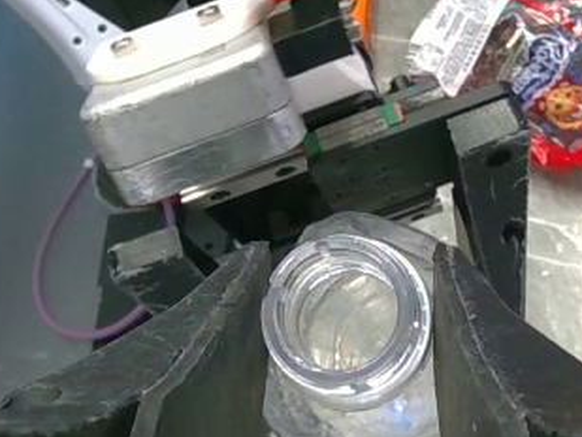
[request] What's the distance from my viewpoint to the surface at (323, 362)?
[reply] It's 0.147 m away.
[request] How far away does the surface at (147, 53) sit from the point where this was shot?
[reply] Depth: 0.161 m.
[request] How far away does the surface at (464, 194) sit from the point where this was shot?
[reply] The camera is 0.206 m from the surface at (464, 194).
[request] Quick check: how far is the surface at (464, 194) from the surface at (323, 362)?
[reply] My estimate is 0.080 m.
